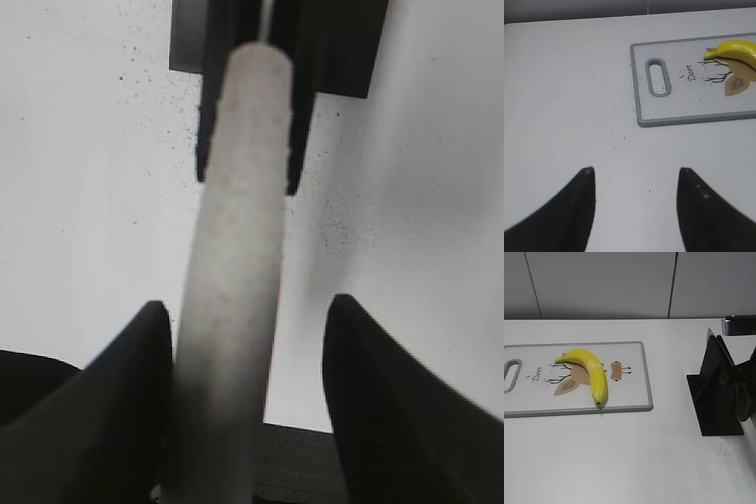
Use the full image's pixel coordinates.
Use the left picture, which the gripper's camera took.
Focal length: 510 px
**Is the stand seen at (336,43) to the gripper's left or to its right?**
right

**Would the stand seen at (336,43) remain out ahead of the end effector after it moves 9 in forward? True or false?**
false

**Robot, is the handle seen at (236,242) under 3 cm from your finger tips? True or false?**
false

